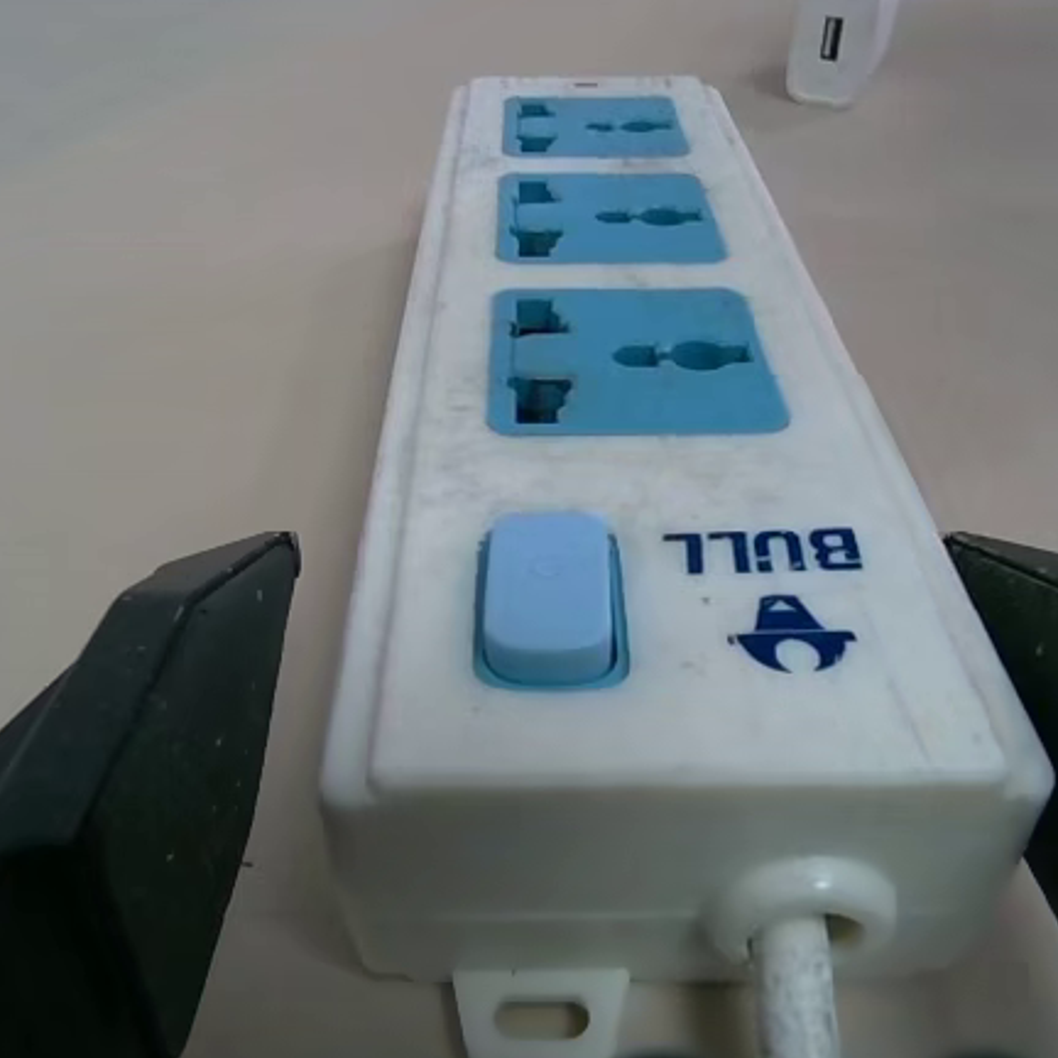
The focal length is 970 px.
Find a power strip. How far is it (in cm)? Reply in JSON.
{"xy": [679, 718], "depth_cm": 7.5}
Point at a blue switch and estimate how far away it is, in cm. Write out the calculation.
Location: (549, 571)
Endpoints: (481, 600), (618, 600)
Apparent span = 618 − 481 = 137 px
Physical span ≈ 1.1 cm
Distance from the camera = focal length × physical span / apparent span = 970 × 1.1 / 137 = 7.8 cm
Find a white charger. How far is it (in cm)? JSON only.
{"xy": [848, 3], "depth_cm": 26.0}
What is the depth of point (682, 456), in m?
0.100
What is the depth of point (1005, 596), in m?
0.088
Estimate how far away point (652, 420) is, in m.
0.105
